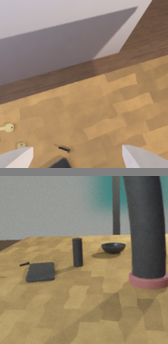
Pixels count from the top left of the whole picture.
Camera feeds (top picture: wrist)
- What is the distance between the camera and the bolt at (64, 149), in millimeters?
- 405 millimeters
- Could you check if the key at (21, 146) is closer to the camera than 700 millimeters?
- yes
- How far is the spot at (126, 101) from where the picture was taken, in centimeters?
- 43.8 centimeters
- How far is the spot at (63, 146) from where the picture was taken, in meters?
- 0.412 meters
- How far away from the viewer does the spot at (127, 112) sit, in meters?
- 0.432 meters
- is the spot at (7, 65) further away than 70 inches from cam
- no
